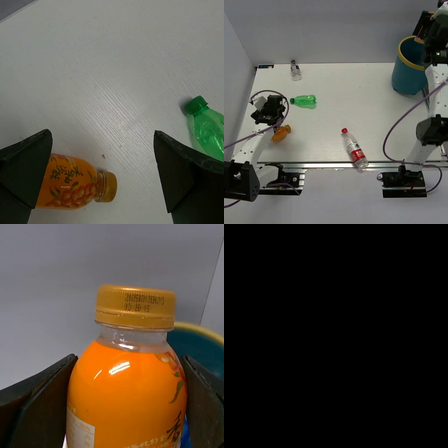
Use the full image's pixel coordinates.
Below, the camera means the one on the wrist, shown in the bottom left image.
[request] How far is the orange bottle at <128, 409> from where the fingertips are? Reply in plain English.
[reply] Approximately 0.056m.
